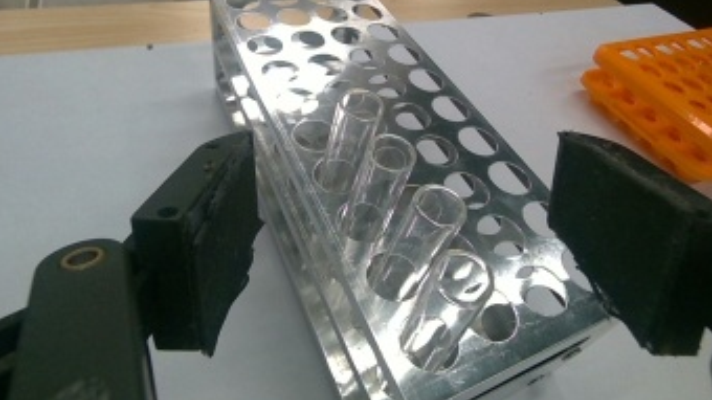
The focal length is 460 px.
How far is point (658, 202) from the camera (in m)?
0.074
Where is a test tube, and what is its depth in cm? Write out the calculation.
Location: (457, 285)
Edges: (416, 296), (471, 323)
Size in the image = √((471 - 416)² + (323 - 296)²) = 61 px
Physical size ≈ 1.9 cm
Depth = focal length · physical size / size in the image = 460 · 1.9 / 61 = 14.3 cm
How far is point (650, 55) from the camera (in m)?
0.371
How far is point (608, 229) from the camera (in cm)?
8.5
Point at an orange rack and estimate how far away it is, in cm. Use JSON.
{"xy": [702, 93], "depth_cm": 33.3}
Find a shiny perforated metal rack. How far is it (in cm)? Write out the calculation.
Location: (310, 40)
Edges: (272, 230), (497, 134)
Size in the image = √((497 - 272)² + (230 - 134)²) = 245 px
Physical size ≈ 11.9 cm
Depth = focal length · physical size / size in the image = 460 · 11.9 / 245 = 22.3 cm
